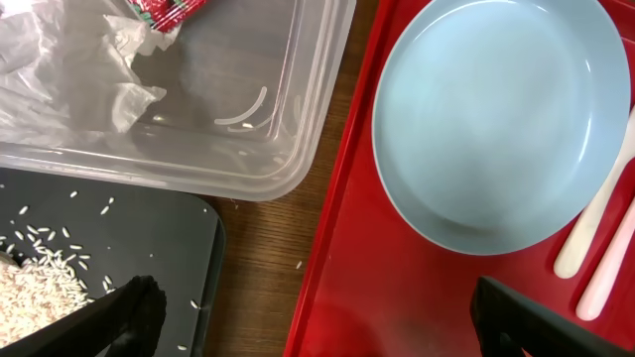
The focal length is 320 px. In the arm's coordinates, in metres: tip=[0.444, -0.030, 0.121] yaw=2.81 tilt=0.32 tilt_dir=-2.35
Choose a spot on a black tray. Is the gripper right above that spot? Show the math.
Black tray: pixel (149, 228)
Going straight down, the gripper lands at: (289, 197)
Error right in the image: about -0.091 m
Error up in the image: about -0.019 m
Image right, in the arm's axes = (cos(yaw), sin(yaw)) = (cos(2.81), sin(2.81)) = (-0.946, 0.326)
Image up, in the arm's axes = (-sin(yaw), cos(yaw)) = (-0.326, -0.946)
Move = error right * image right + error up * image up = -0.091 * (-0.946, 0.326) + (-0.019) * (-0.326, -0.946) = (0.092, -0.012) m
Target = tip + move = (0.444, -0.030) + (0.092, -0.012) = (0.536, -0.042) m
Distance to move = sqrt(0.092^2 + (-0.012)^2) = 0.093 m
Lined up (within 0.02 m)? 0.093 >= 0.02, so no
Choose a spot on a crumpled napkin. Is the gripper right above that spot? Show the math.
Crumpled napkin: pixel (60, 68)
Going straight down, the gripper lands at: (289, 197)
Error right in the image: about -0.126 m
Error up in the image: about 0.078 m
Image right, in the arm's axes = (cos(yaw), sin(yaw)) = (cos(2.81), sin(2.81)) = (-0.946, 0.326)
Image up, in the arm's axes = (-sin(yaw), cos(yaw)) = (-0.326, -0.946)
Move = error right * image right + error up * image up = -0.126 * (-0.946, 0.326) + 0.078 * (-0.326, -0.946) = (0.094, -0.115) m
Target = tip + move = (0.444, -0.030) + (0.094, -0.115) = (0.538, -0.145) m
Distance to move = sqrt(0.094^2 + (-0.115)^2) = 0.149 m
Lined up (within 0.02 m)? 0.149 >= 0.02, so no
